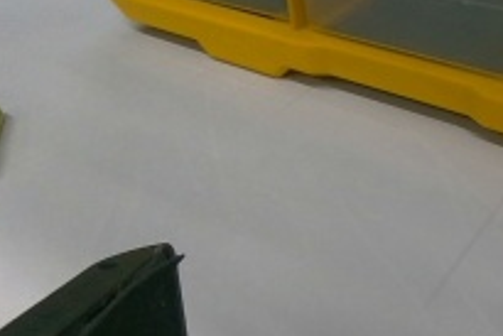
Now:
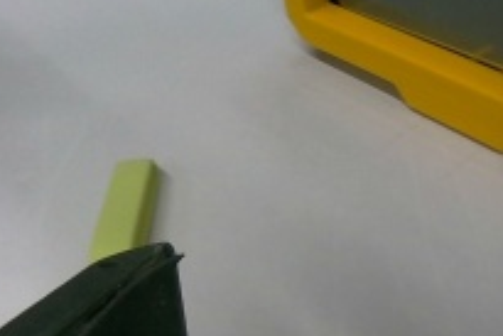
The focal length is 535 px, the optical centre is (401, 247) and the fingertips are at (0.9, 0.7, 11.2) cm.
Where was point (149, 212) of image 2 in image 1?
out of view
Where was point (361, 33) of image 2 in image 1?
[172, 5]
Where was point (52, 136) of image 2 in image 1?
out of view
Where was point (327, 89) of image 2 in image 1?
[147, 52]
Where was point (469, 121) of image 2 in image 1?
[249, 57]
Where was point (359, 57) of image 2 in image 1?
[169, 23]
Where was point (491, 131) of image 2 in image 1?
[264, 61]
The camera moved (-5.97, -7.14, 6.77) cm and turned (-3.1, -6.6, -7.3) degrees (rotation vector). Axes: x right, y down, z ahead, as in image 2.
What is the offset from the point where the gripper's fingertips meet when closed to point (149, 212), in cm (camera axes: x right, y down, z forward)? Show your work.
Match in image 1: out of view, so can't triangulate
Depth by eye: about 18.8 cm
Right of the camera = (x - centre x) * depth / focal length = (149 - 401) * 18.8 / 535 = -8.9 cm
Down from the camera = (y - centre y) * depth / focal length = (212 - 247) * 18.8 / 535 = -1.2 cm
From the fingertips = (right, down, depth) - fingertips = (-8.9, -1.2, 18.8) - (0.9, 0.7, 11.2) = (-9.8, -1.9, 7.6) cm
Between the fingers? no
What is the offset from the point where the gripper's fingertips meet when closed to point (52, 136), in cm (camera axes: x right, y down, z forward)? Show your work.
Match in image 1: out of view, so can't triangulate
Depth by eye: about 22.4 cm
Right of the camera = (x - centre x) * depth / focal length = (52 - 401) * 22.4 / 535 = -14.6 cm
Down from the camera = (y - centre y) * depth / focal length = (136 - 247) * 22.4 / 535 = -4.6 cm
From the fingertips = (right, down, depth) - fingertips = (-14.6, -4.6, 22.4) - (0.9, 0.7, 11.2) = (-15.5, -5.3, 11.2) cm
Between the fingers? no
